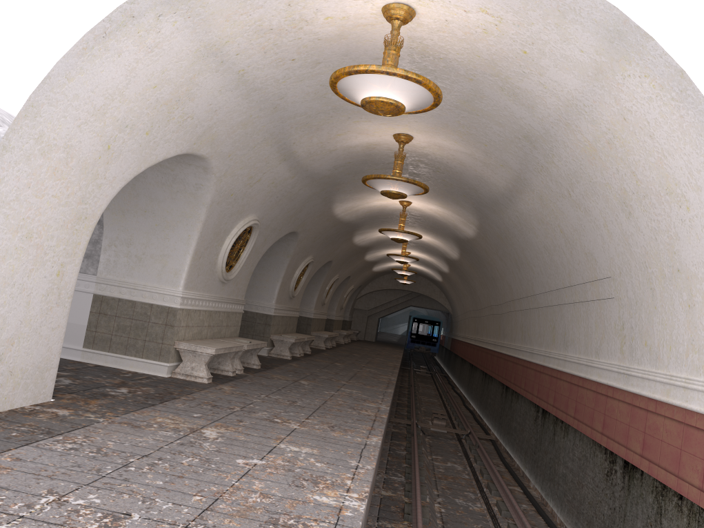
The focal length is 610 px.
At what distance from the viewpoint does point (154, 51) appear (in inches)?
201

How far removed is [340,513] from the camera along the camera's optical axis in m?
3.97

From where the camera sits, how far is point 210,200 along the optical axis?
834cm

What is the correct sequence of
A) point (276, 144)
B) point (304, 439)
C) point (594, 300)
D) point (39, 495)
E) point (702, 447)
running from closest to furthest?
point (39, 495), point (702, 447), point (304, 439), point (594, 300), point (276, 144)

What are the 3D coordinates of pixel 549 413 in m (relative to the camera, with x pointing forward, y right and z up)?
(9.88, 3.20, -2.42)

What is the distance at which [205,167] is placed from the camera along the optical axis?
772cm

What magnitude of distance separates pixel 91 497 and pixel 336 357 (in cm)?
1445

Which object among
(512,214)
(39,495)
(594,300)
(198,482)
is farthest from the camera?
(512,214)

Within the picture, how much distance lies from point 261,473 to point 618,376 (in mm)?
4168

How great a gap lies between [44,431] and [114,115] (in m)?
2.70

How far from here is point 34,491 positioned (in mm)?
3457

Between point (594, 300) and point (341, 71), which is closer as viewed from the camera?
point (341, 71)

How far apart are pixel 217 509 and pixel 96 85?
11.2 feet

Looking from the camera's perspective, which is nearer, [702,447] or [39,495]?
[39,495]

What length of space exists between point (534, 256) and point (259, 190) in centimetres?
468

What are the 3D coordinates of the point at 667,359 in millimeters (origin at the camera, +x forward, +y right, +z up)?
(5510, 2839, -864)

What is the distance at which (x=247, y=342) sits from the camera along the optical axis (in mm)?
10697

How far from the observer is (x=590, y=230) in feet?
23.4

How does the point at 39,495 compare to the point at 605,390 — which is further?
the point at 605,390

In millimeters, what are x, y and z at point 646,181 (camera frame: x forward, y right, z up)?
(5294, 2548, 710)

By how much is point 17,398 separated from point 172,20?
3476 mm

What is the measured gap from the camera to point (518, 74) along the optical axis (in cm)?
581

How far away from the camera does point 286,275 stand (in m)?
14.9
